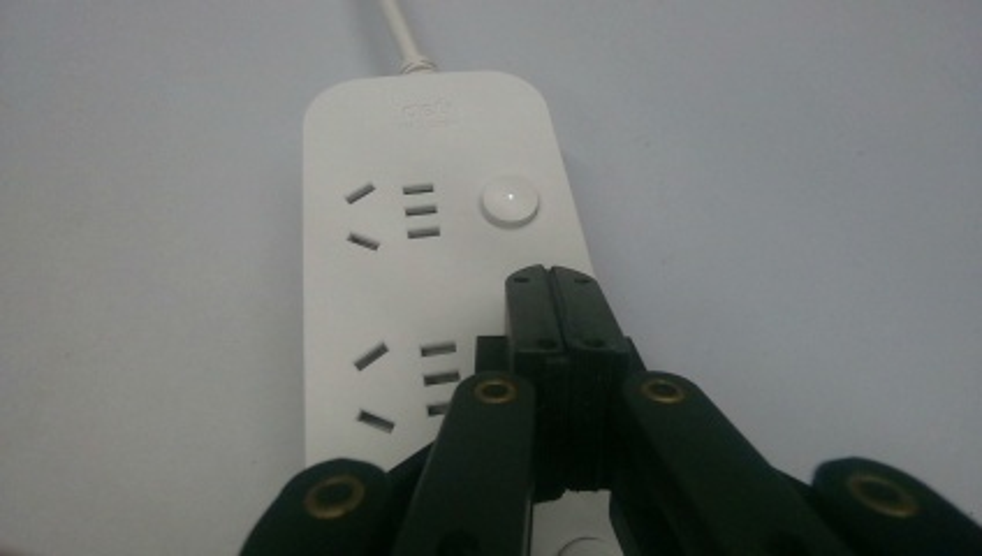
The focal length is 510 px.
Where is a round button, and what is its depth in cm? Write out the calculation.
Pixel: (510, 198)
Edges: (482, 201), (538, 201)
Size in pixels = 538 - 482 = 56 px
True size ≈ 1.4 cm
Distance = focal length × true size / size in pixels = 510 × 1.4 / 56 = 12.8 cm
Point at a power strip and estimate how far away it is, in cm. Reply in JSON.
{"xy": [441, 209], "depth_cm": 12.2}
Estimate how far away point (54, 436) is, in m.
0.123
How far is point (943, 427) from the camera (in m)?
0.144
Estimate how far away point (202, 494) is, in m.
0.120
